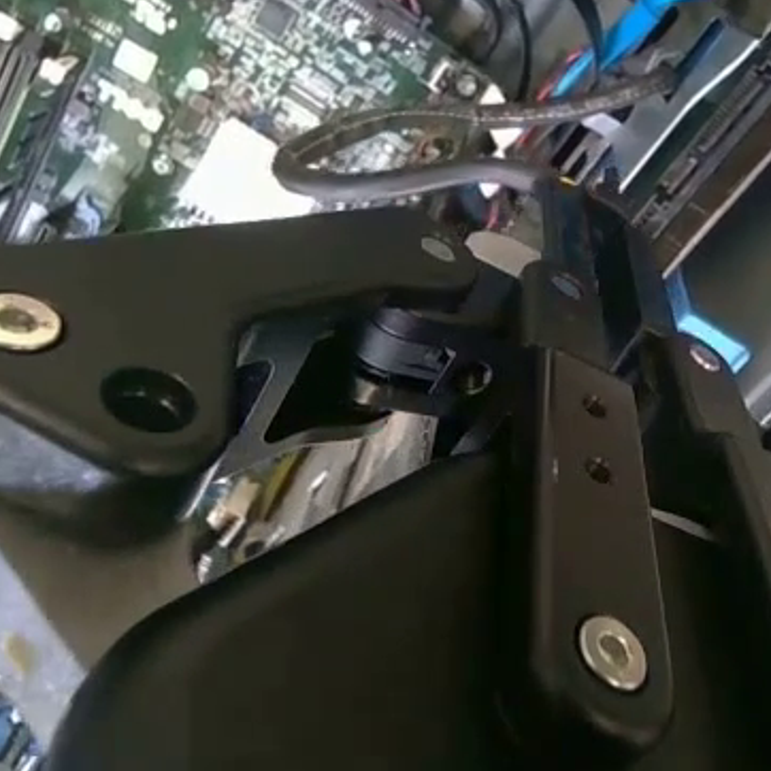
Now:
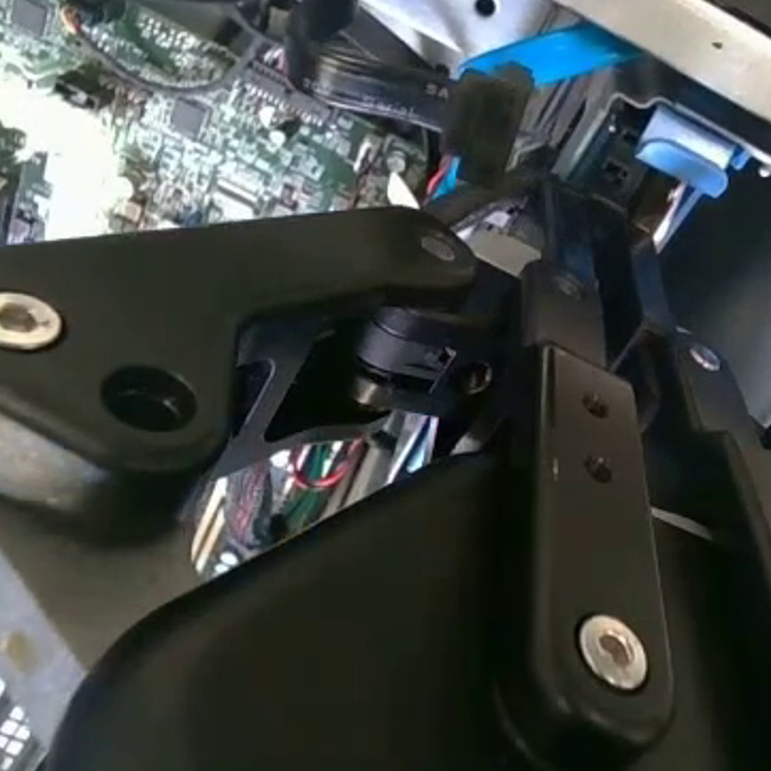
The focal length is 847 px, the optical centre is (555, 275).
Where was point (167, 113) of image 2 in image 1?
[253, 13]
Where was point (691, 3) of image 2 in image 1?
out of view
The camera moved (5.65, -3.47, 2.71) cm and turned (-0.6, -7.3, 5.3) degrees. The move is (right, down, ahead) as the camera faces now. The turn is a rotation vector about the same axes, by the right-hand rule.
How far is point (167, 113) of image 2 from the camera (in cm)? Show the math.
In image 1: (253, 13)
Lens distortion: small
With the camera's turn undone = (253, 13) rotated by (0.6, 7.3, -5.3) degrees = (347, 36)
Parallax in x = 347 − 167 = 180 px
Pixels from centre = 347 − 555 = -208 px
Depth = (focal length × move right − pixels from centre × move ahead) / parallax = (847 × 5.65 − (-208) × 2.71) / 180 = (4785.55 − (-563.68)) / 180 = 5349.23 / 180 = 29.7 cm
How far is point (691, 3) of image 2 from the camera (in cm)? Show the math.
In image 1: out of view, so can't triangulate
Depth by eye ≈ 12.2 cm
